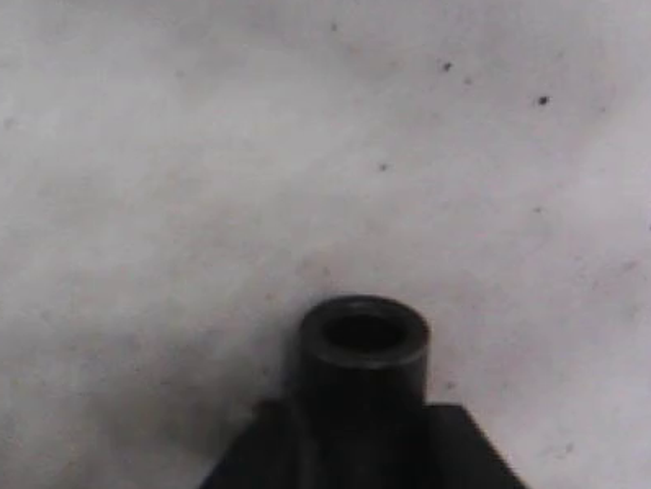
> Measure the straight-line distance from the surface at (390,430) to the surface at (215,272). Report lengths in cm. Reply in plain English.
Somewhere around 3.2 centimetres.
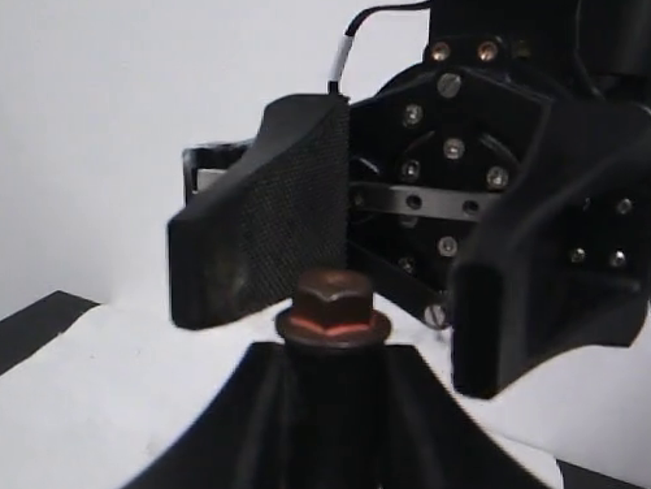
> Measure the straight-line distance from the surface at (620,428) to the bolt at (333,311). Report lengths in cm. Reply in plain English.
Somewhere around 73.7 centimetres.
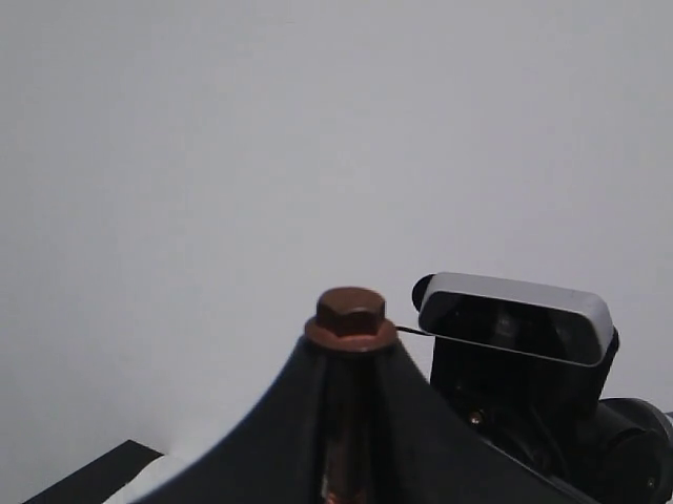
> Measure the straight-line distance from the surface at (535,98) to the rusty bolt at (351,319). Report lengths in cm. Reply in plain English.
Somewhere around 54.4 centimetres.
